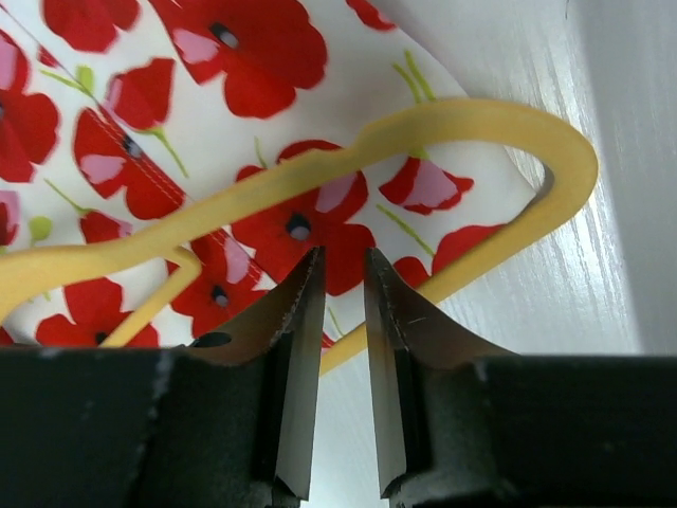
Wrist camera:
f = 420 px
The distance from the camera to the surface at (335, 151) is 14 cm.
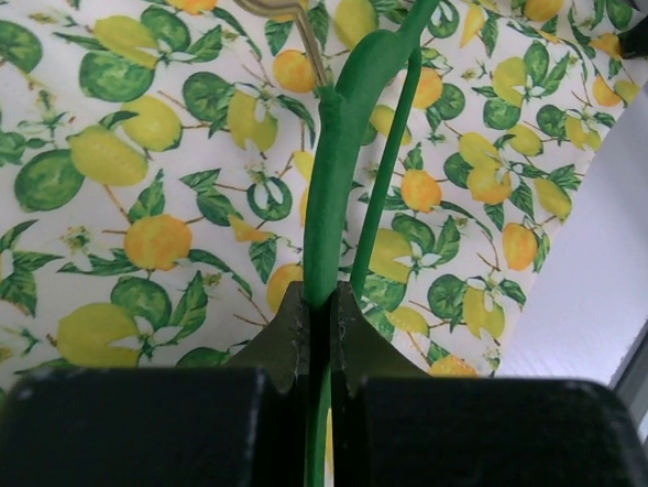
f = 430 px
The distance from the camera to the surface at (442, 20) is 22 cm.
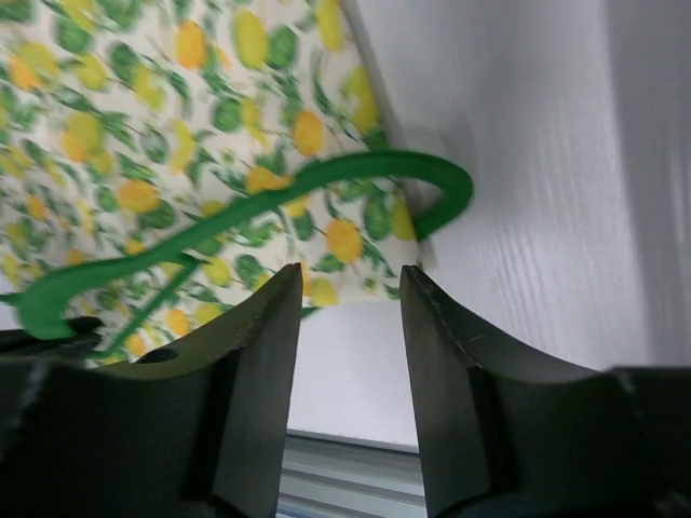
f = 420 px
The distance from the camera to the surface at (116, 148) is 27 cm.
